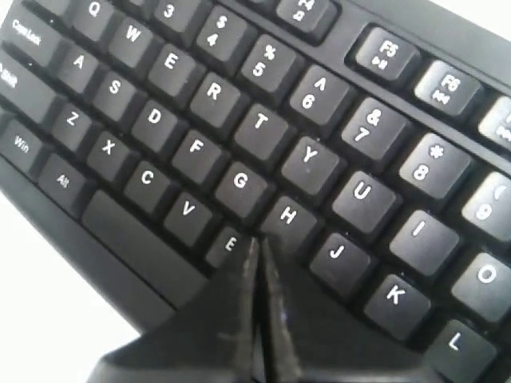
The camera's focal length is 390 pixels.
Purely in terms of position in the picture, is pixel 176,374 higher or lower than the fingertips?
Lower

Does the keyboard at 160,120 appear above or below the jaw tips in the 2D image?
Above

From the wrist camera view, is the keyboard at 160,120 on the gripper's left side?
Yep

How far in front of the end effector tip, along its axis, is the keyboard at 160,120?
About 1.4in

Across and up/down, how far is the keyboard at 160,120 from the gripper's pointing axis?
Left: 1.3in, then up: 1.7in

